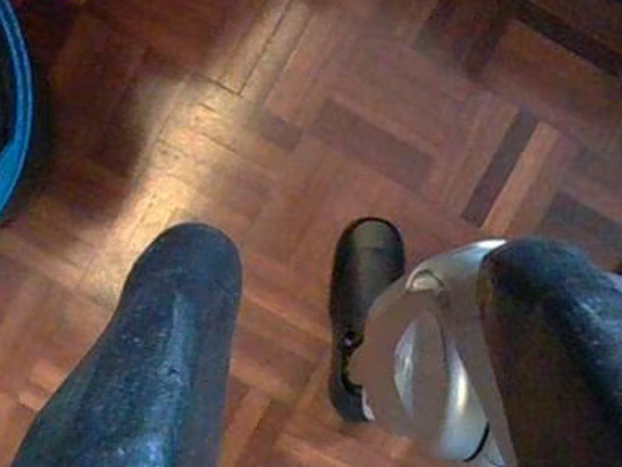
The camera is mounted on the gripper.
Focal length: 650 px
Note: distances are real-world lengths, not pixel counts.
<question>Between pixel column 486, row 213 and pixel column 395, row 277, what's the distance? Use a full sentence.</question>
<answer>The estimated distance from pixel column 395, row 277 to pixel column 486, row 213 is 0.121 m.</answer>
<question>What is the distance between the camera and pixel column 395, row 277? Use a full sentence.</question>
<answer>The distance between the lens and pixel column 395, row 277 is 0.603 m.</answer>
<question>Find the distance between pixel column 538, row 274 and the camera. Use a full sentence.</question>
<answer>The estimated depth of pixel column 538, row 274 from the camera is 0.086 m.</answer>
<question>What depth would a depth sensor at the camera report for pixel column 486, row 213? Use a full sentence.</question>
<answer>The range from the camera to pixel column 486, row 213 is 0.643 m.</answer>
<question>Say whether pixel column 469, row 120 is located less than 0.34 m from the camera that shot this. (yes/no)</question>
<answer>No.</answer>
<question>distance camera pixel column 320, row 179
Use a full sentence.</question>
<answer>Pixel column 320, row 179 appears at a camera distance of 0.633 m.</answer>
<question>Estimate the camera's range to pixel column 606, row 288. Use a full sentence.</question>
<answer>Pixel column 606, row 288 is at a depth of 0.079 m.</answer>
